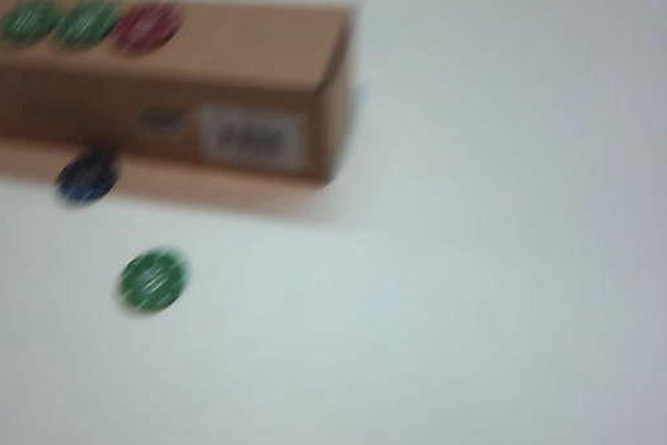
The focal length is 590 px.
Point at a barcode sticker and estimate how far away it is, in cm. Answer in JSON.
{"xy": [260, 139], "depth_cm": 32.6}
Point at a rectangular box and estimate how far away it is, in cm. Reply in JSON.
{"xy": [246, 91], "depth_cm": 30.1}
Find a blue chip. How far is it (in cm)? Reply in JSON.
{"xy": [91, 175], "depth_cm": 37.3}
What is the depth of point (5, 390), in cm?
30.5
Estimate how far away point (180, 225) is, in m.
0.342
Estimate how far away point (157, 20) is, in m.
0.328
